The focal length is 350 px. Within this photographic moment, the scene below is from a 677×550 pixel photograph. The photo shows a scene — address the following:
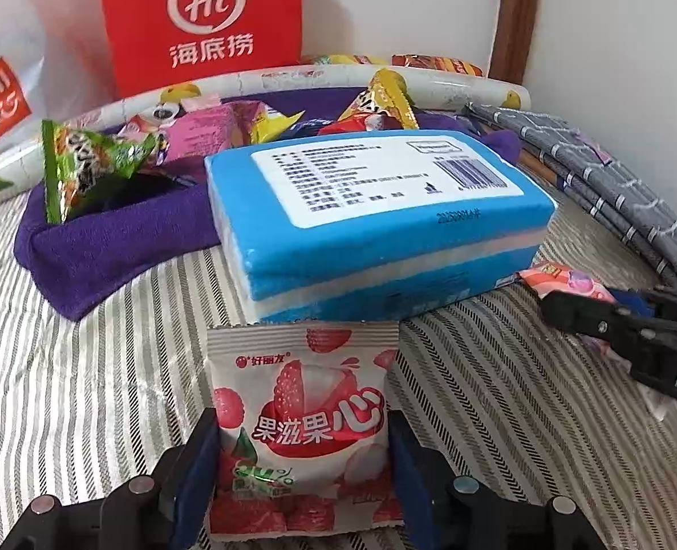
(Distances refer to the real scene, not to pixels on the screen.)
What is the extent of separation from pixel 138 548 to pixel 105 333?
0.128 m

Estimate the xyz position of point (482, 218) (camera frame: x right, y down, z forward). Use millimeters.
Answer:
(59, -25, 135)

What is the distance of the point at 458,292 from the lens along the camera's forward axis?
16.1 cm

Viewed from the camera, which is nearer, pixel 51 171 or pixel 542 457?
pixel 542 457

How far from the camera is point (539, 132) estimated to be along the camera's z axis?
12.66 inches

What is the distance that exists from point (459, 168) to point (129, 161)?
195 mm

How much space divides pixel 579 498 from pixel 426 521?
0.096 m

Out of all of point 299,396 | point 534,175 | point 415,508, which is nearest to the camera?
point 415,508

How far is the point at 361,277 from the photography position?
4.92 inches

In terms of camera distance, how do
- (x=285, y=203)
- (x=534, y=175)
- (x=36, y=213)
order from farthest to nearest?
1. (x=534, y=175)
2. (x=36, y=213)
3. (x=285, y=203)

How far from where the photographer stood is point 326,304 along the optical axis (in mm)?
126

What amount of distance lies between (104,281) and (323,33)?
0.504 meters

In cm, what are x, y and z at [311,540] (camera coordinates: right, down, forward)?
(-0.7, 8.4, 8.8)

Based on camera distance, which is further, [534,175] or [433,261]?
[534,175]

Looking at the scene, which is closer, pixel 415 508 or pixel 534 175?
pixel 415 508

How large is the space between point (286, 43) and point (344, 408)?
0.421 metres

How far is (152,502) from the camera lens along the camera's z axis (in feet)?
0.190

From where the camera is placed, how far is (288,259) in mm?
107

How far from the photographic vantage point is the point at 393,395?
130 millimetres

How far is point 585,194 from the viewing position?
0.918 feet

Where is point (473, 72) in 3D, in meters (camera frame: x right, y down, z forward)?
(0.251, -0.378, 0.531)

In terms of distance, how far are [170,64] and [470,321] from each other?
399 mm

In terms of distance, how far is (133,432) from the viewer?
0.108 m
